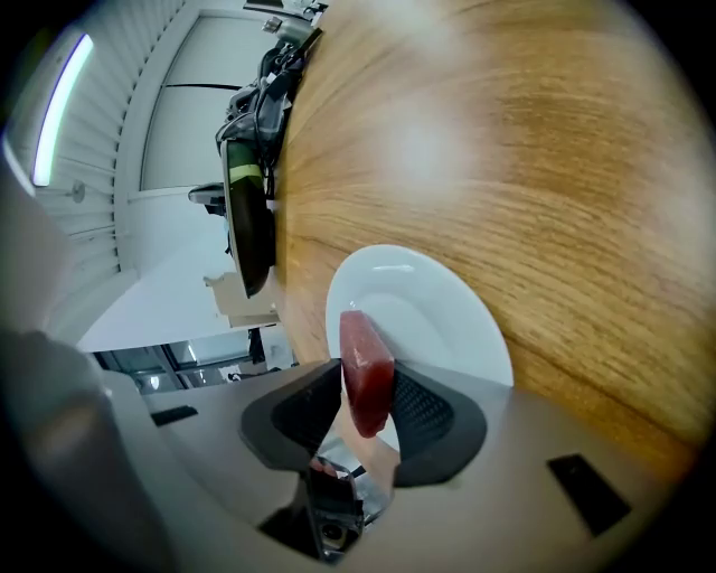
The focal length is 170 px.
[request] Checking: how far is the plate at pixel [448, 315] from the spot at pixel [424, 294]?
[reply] Approx. 1.5 centimetres
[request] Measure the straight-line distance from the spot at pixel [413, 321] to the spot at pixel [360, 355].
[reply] Approx. 3.5 centimetres
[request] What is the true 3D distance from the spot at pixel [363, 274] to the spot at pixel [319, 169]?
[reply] Approx. 15.2 centimetres
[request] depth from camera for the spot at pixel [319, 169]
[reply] Approx. 17.7 centimetres
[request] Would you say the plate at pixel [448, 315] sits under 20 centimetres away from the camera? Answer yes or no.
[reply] Yes
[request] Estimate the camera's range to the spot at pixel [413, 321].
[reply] Approx. 8.9 centimetres
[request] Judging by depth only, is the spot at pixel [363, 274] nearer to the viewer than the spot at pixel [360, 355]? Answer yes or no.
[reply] No
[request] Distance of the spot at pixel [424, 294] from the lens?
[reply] Approx. 7.9 centimetres
